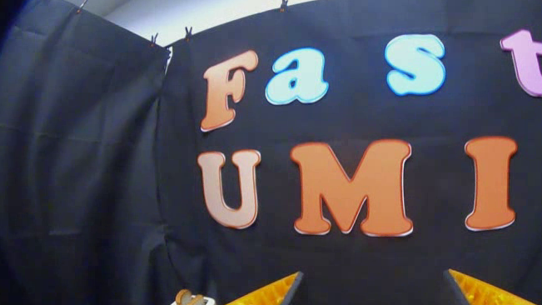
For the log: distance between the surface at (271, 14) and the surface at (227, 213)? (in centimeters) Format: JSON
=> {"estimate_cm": 95.6}
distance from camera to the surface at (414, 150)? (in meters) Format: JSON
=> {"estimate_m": 0.679}
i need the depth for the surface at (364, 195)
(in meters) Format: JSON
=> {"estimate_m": 0.725}
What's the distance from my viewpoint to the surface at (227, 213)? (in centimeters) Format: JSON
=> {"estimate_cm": 97.4}
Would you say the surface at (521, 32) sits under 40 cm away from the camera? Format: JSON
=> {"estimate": false}
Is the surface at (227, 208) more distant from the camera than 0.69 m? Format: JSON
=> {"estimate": true}
